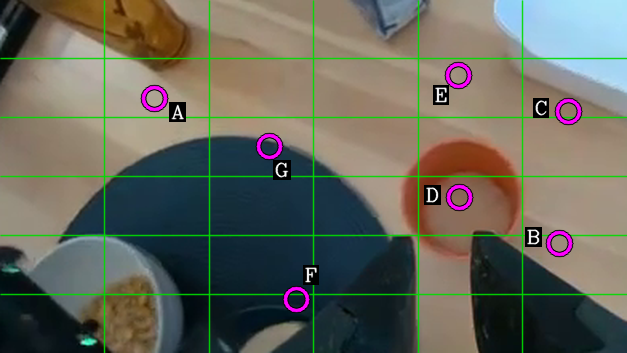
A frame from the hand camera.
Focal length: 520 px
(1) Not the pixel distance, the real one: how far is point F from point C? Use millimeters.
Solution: 283 millimeters
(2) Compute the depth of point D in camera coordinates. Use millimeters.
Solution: 422 millimeters
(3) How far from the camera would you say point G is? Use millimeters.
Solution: 503 millimeters
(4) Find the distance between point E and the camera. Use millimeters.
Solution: 450 millimeters
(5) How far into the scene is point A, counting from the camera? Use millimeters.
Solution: 570 millimeters
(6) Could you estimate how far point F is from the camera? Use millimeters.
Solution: 456 millimeters
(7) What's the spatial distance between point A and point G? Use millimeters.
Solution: 150 millimeters
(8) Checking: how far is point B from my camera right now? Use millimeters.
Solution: 388 millimeters
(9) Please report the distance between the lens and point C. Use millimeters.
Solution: 407 millimeters
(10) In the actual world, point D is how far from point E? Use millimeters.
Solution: 112 millimeters
